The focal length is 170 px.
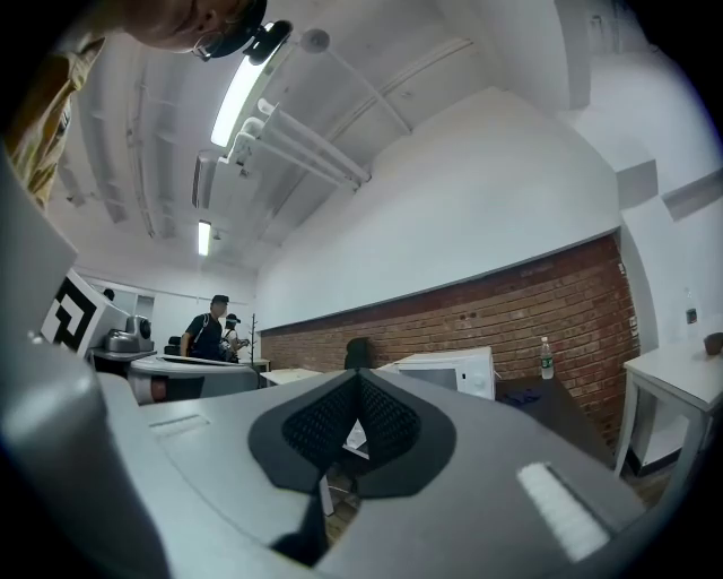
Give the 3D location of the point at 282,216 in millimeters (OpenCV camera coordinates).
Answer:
(-1326, -1187, 2600)

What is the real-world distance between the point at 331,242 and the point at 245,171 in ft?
4.15

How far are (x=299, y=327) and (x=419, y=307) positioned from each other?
1.93 meters

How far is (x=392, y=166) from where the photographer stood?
1514 millimetres

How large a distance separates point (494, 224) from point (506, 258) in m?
0.23

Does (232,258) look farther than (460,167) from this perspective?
Yes

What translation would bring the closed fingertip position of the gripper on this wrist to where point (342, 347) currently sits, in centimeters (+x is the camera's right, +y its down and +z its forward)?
(-20.1, 61.0, 169.1)

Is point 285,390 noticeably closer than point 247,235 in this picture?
Yes

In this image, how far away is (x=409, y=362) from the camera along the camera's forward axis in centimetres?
76.7

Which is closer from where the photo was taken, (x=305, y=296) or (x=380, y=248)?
(x=380, y=248)

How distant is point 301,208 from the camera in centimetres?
248.3

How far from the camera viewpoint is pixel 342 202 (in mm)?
2004

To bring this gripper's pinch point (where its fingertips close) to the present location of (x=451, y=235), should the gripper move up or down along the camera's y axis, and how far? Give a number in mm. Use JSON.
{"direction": "up", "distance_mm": 401}

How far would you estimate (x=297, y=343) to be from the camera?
8.230ft

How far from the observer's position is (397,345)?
1357 millimetres

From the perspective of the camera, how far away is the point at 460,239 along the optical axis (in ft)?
3.31

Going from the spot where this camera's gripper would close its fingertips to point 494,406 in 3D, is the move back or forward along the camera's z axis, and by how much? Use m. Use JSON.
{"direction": "back", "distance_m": 0.053}

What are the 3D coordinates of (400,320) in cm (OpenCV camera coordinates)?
(31.8, 27.6, 137.4)

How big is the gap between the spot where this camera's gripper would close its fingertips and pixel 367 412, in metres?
0.03

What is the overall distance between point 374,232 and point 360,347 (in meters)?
1.06

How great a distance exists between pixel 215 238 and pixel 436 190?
3.39m

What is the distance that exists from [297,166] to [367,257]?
5.041 ft

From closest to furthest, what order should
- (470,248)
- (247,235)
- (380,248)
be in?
(470,248)
(380,248)
(247,235)

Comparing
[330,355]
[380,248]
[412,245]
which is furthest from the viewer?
[330,355]

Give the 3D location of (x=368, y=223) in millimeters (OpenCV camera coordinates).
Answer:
(68, -631, 1624)

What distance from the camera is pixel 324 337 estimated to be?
2039 millimetres

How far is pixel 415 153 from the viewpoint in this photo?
4.398ft
